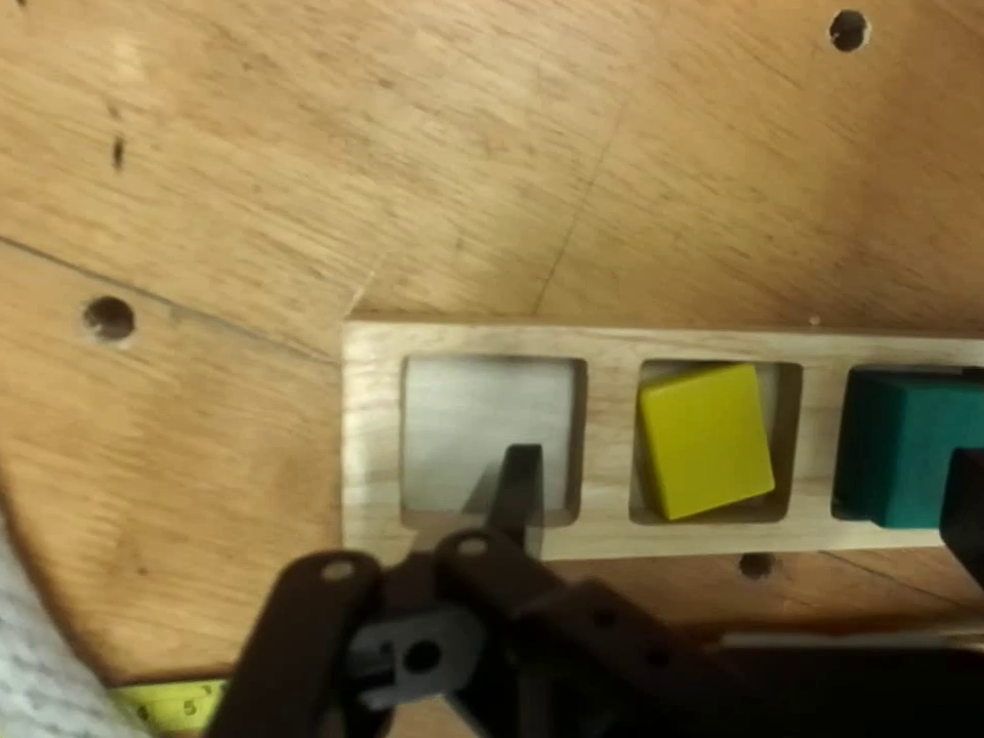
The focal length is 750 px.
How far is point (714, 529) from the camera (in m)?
0.175
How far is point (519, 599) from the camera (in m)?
0.100
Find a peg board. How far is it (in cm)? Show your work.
Position in the image: (609, 529)
Edges: (769, 551), (774, 330)
Size in the image = √((774 − 769)² + (551 − 330)²) = 221 px
True size ≈ 5.3 cm
Depth = focal length × true size / size in the image = 750 × 5.3 / 221 = 18.0 cm
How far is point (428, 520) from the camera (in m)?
0.168
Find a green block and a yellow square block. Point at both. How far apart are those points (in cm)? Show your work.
Green block: at (918, 416), depth ≈ 16.2 cm
Yellow square block: at (700, 408), depth ≈ 16.6 cm
Offset across the image ≈ 4.6 cm
Depth offset = 16.6 − 16.2 = 0.4 cm
Straight-line distance = √(offset across the image² + depth offset²) = √(4.6² + 0.4²) = 4.6 cm
